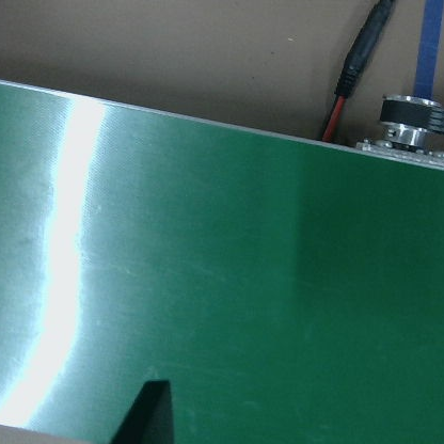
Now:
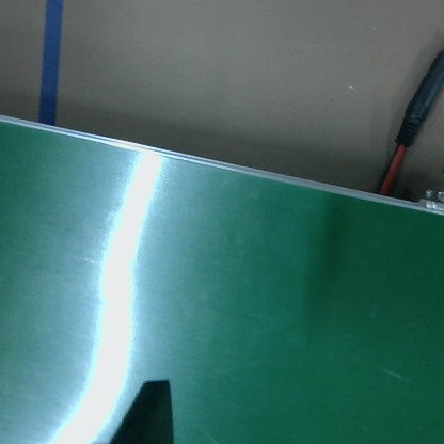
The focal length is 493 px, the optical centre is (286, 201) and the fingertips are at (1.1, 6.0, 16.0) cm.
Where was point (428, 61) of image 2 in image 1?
[365, 13]
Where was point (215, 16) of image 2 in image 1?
out of view
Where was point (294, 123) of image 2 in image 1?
[235, 75]
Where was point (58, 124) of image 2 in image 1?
out of view
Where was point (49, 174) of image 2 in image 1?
out of view
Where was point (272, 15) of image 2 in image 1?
out of view
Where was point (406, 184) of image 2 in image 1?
[345, 134]
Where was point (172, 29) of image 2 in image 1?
out of view
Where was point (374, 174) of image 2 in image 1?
[315, 125]
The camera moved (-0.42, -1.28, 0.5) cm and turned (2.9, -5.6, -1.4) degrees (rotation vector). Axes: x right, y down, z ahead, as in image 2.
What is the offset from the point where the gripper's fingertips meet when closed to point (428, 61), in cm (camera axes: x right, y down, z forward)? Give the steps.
Match in image 1: (365, 13)
Lens distortion: small
Without the rotation = (365, 13) rotated by (-2.9, 5.6, 1.4) degrees = (418, 40)
Disparity in y = 40 - 61 = -21 px
Pixels from centre = 40 - 201 = -161 px
Depth = (focal length * move down - pixels from centre * move ahead) / disparity = (493 * (-1.28) - (-161) * 0.5) / (-21) = (-631.04 - (-80.5)) / (-21) = -550.54 / (-21) = 26.2 cm
Right of the camera = (x - centre x) * depth / focal length = (428 - 286) * 26.2 / 493 = 7.5 cm
Down from the camera = (y - centre y) * depth / focal length = (61 - 201) * 26.2 / 493 = -7.4 cm
Offset = (right, down, depth) - fingertips = (7.5, -7.4, 26.2) - (1.1, 6.0, 16.0) = (6.4, -13.4, 10.2) cm
Would closing now pinch that exact spot? no
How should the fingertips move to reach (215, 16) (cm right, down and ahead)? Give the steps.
Match in image 1: out of view, so can't triangulate
Depth by eye: about 26.7 cm
Right of the camera = (x - centre x) * depth / focal length = (215 - 286) * 26.7 / 493 = -3.8 cm
Down from the camera = (y - centre y) * depth / focal length = (16 - 201) * 26.7 / 493 = -10.0 cm
Offset = (right, down, depth) - fingertips = (-3.8, -10.0, 26.7) - (1.1, 6.0, 16.0) = (-4.9, -16.0, 10.7) cm
Would closing now pinch that exact spot? no
